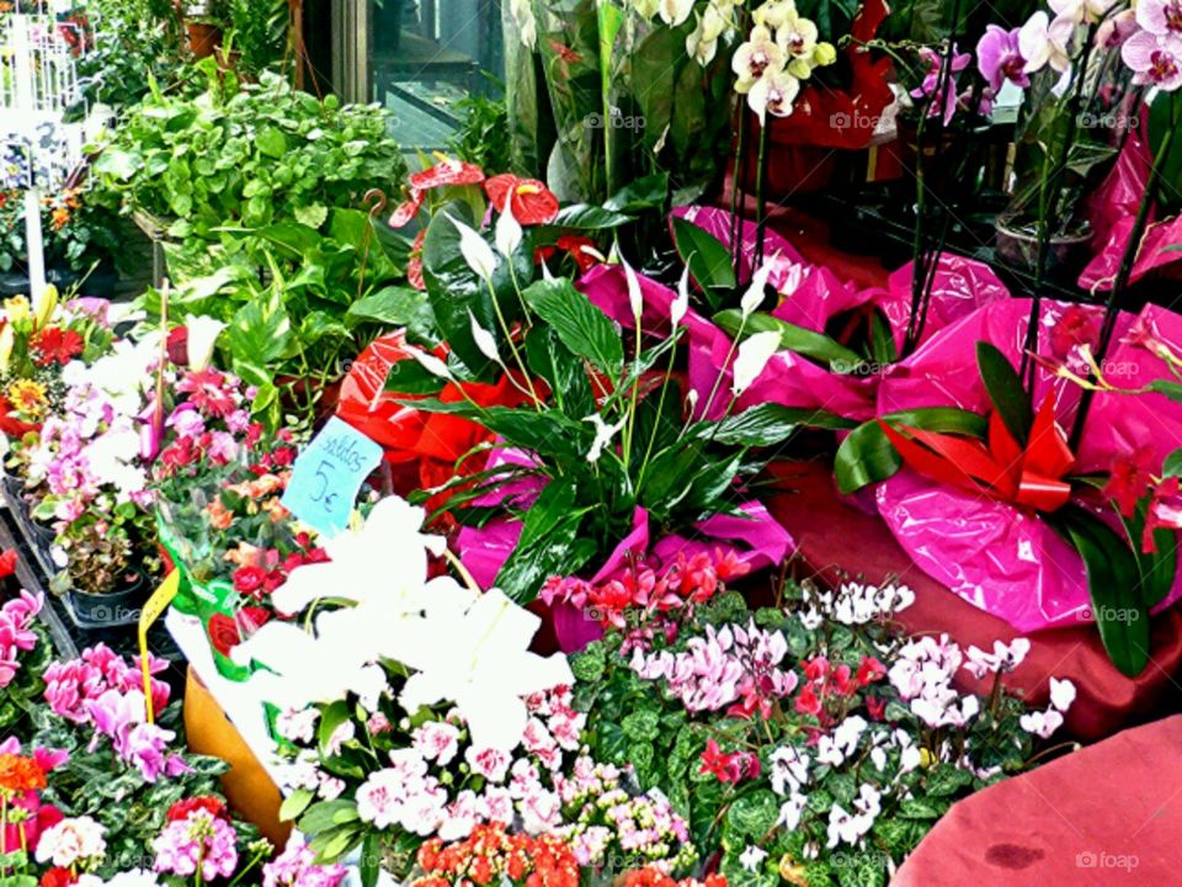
> how wide would u say the blue price tag is
Roughly 0.07 metres
> Give me the depth of the blue price tag.
Roughly 2.13 metres
> Give the 3D distance separating the black plastic pot near (x=110, y=603) and the blue price tag near (x=330, y=477).
Roughly 0.49 metres
> Give the true size of the blue price tag along its longest axis.
Roughly 0.11 metres
